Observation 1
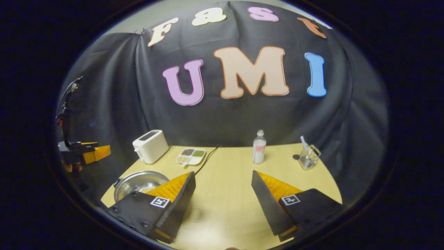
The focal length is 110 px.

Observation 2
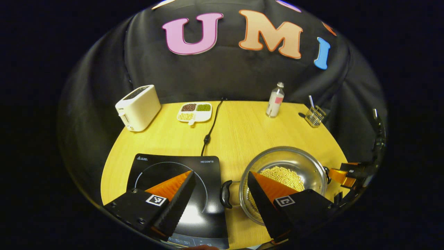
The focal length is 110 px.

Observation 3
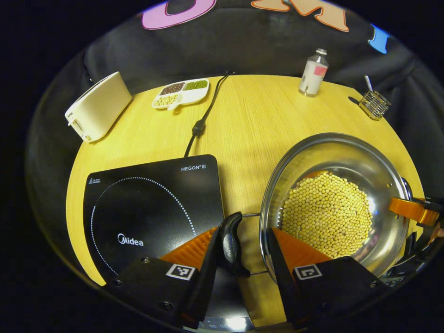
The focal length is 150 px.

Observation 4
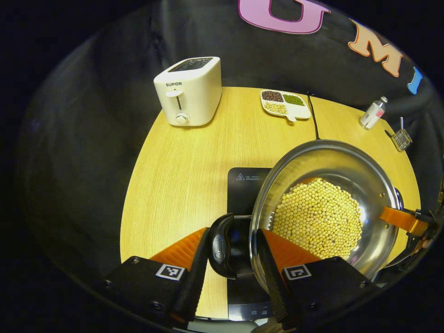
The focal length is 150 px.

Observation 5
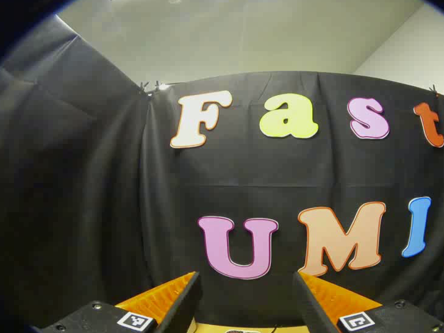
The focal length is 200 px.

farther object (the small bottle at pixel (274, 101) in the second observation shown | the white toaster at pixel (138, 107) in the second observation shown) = the small bottle
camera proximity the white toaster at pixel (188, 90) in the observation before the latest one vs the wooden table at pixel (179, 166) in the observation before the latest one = the white toaster
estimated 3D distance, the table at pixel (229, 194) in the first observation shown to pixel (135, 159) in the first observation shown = 0.839 m
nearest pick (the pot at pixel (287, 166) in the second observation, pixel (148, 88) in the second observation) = the pot at pixel (287, 166) in the second observation
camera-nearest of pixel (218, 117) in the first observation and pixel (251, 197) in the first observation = pixel (251, 197) in the first observation
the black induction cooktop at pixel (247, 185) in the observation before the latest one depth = 0.224 m
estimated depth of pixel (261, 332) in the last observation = 0.509 m
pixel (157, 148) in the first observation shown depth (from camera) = 0.581 m
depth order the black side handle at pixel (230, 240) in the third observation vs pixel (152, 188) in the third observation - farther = pixel (152, 188) in the third observation
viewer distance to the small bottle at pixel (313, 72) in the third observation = 0.269 m
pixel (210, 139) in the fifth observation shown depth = 0.757 m
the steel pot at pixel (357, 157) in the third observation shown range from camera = 0.156 m
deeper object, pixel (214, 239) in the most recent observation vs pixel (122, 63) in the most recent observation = pixel (122, 63) in the most recent observation
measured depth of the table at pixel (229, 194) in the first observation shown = 0.341 m
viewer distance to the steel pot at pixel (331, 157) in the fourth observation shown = 0.175 m
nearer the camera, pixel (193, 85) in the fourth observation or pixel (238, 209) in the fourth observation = pixel (238, 209) in the fourth observation
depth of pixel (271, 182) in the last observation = 0.635 m
